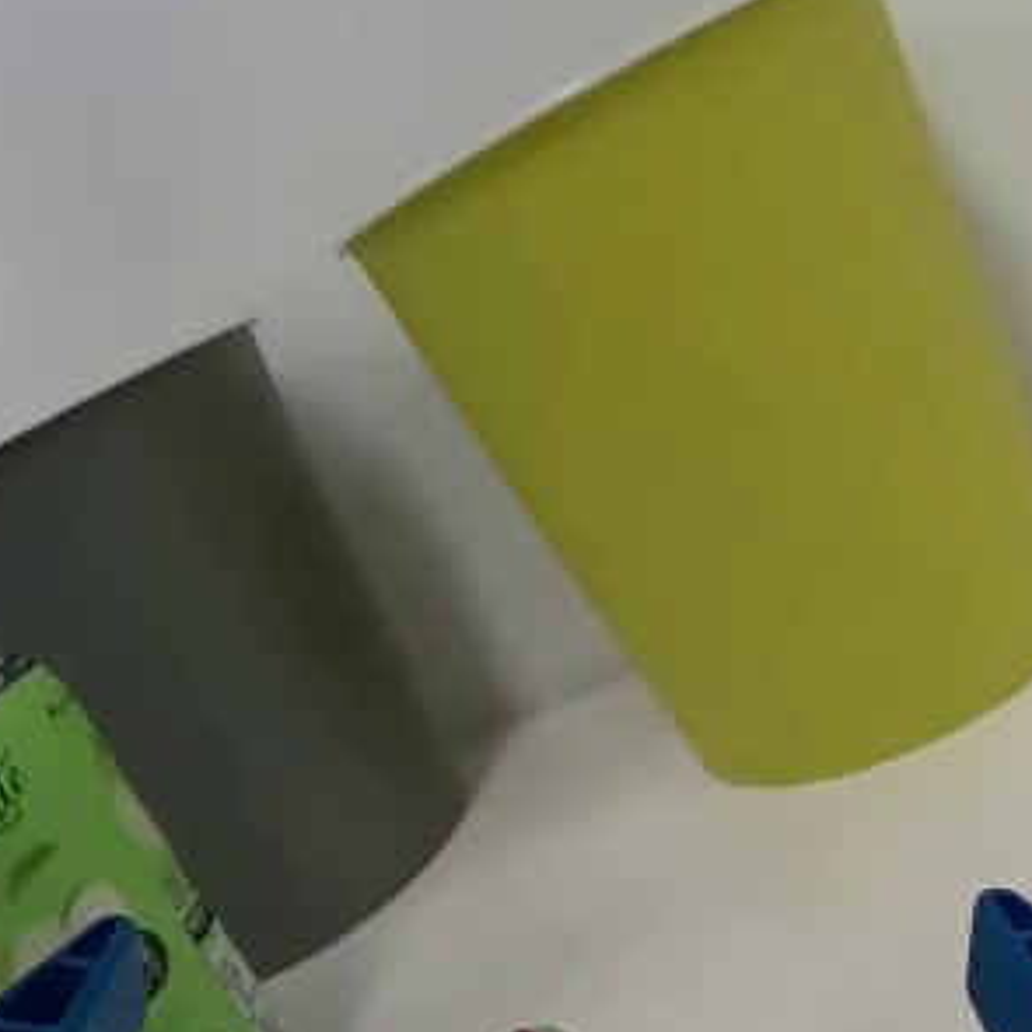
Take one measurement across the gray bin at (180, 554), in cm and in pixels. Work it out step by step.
Physical size ≈ 22.5 cm
Edges: (24, 435), (302, 957)
Size in pixels = sqrt((302 - 24)^2 + (957 - 435)^2) = 591 px
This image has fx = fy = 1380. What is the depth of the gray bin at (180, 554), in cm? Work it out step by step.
Depth = focal length * physical size / size in pixels = 1380 * 22.5 / 591 = 52.5 cm
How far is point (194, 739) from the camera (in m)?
0.507
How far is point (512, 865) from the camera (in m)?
0.517
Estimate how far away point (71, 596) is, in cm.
48.2
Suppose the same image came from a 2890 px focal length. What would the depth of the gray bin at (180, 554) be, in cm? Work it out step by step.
Depth = focal length * physical size / size in pixels = 2890 * 22.5 / 591 = 110.0 cm
